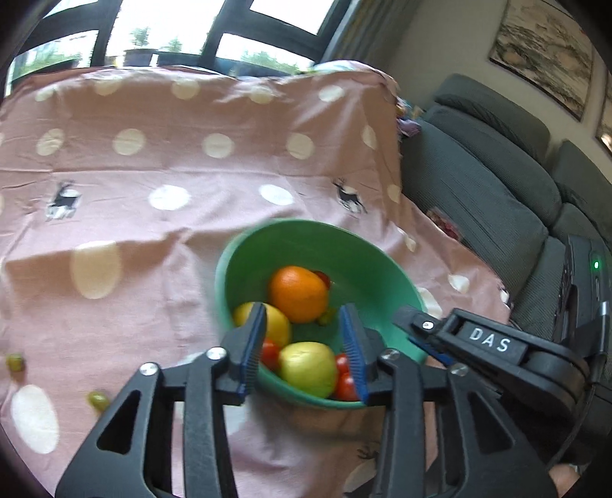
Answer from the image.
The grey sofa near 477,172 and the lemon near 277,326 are 30.9 inches apart.
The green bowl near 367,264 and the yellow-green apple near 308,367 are 6.1 inches apart.
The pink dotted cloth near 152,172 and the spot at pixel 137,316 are 11.2 inches apart.
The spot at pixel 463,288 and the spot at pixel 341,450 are 19.3 inches apart.
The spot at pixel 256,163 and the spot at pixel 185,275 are 13.3 inches apart.
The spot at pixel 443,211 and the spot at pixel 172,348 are 26.6 inches apart.
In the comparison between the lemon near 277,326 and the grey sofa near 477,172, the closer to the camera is the lemon.
